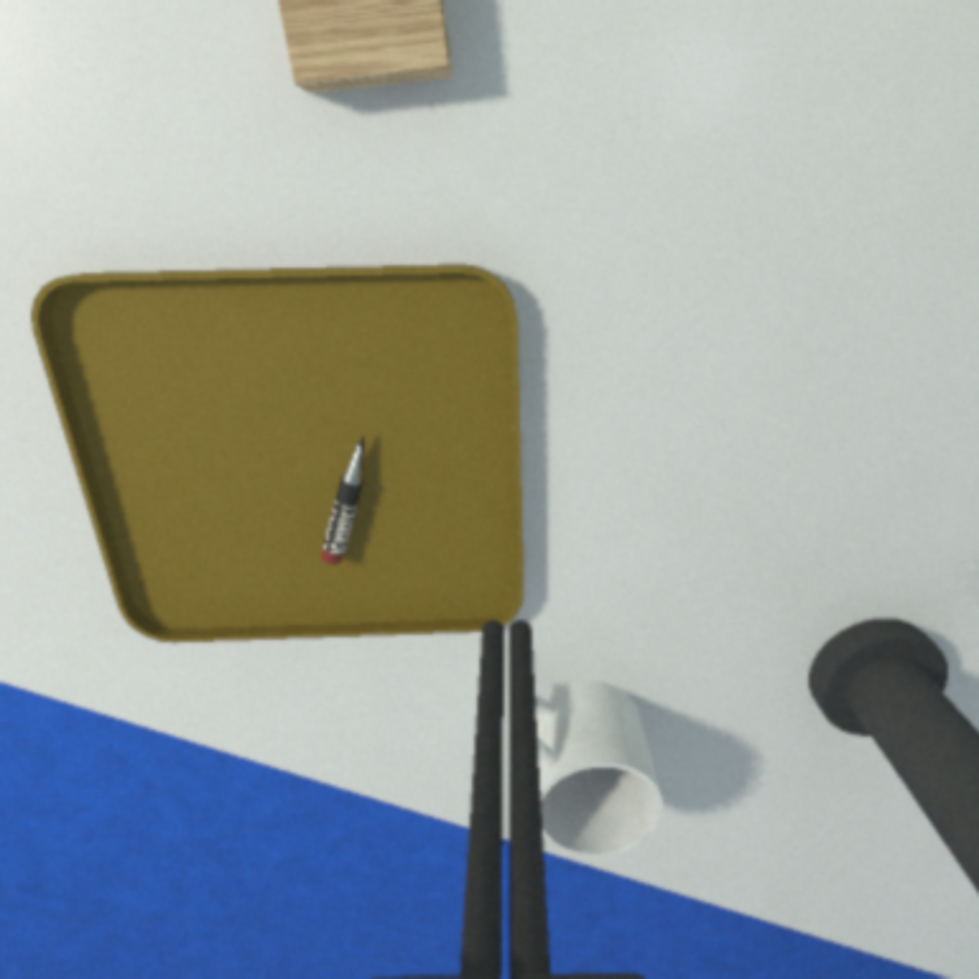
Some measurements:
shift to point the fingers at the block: 0.06 meters left; 0.16 meters up
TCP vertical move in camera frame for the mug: down
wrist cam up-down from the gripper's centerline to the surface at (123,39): 0.16 meters up
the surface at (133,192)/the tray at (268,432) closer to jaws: the tray
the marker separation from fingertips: 0.26 meters
